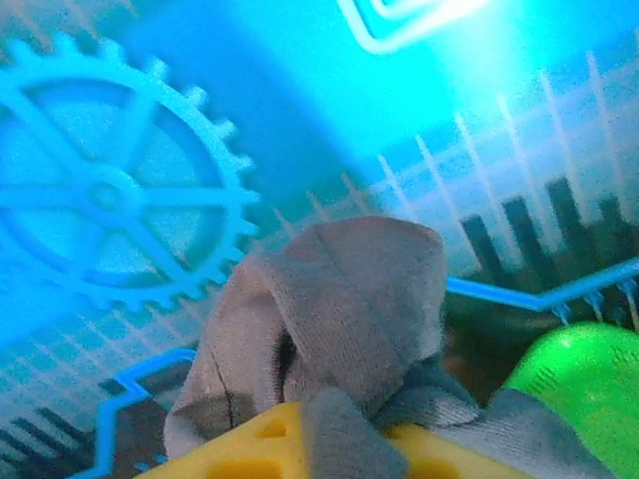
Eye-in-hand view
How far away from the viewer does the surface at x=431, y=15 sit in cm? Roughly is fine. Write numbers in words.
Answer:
thirty-nine centimetres
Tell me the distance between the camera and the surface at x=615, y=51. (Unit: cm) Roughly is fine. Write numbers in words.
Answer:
forty centimetres
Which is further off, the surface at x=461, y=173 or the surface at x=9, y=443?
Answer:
the surface at x=9, y=443
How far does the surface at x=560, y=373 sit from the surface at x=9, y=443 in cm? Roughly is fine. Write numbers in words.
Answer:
seventy-three centimetres
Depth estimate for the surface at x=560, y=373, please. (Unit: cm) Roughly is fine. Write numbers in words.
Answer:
fifty-seven centimetres
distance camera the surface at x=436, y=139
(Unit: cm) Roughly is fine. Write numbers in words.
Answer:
forty-four centimetres
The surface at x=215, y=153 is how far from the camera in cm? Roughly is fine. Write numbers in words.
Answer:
forty-five centimetres
